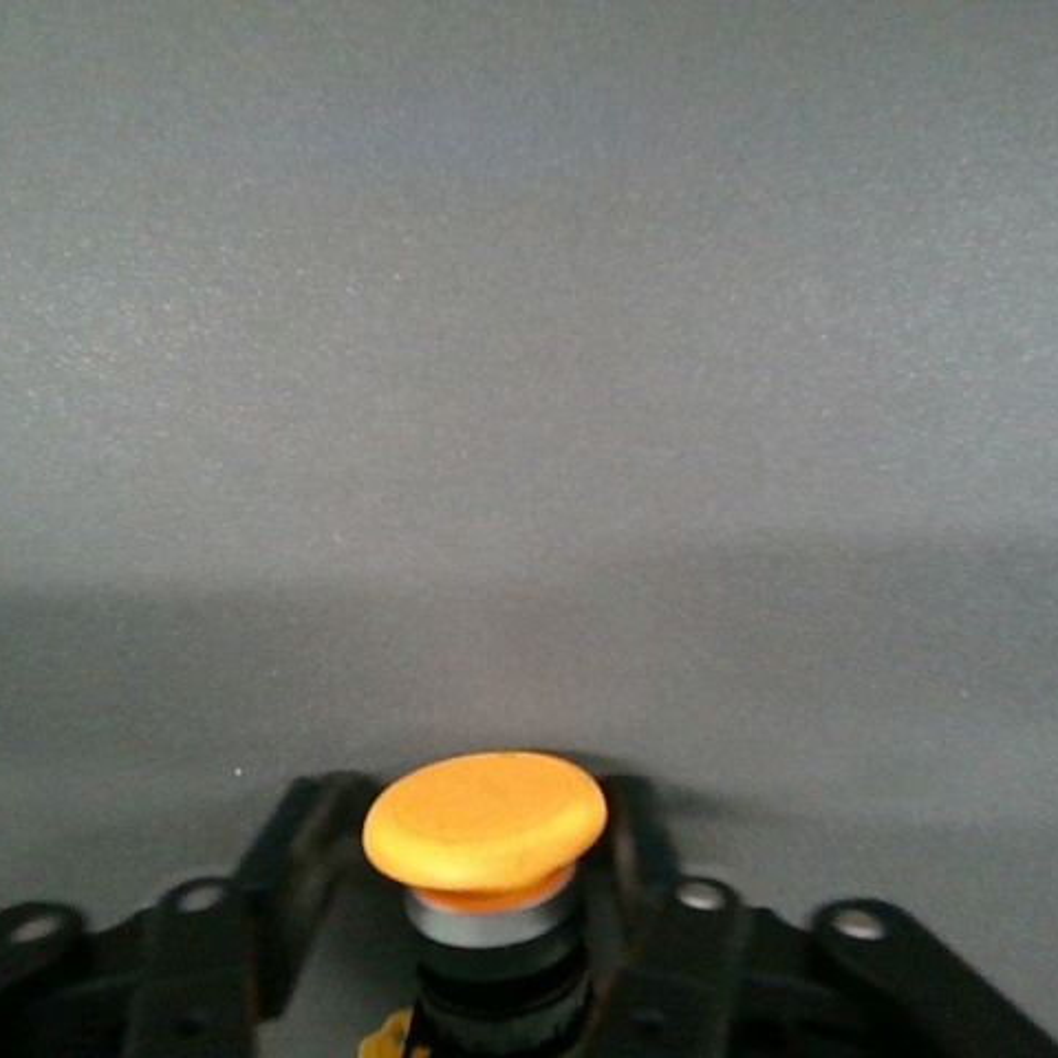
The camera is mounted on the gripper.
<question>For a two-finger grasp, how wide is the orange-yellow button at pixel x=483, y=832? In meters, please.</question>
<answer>about 0.037 m</answer>
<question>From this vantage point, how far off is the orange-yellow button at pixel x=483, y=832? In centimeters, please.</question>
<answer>about 12.9 cm</answer>
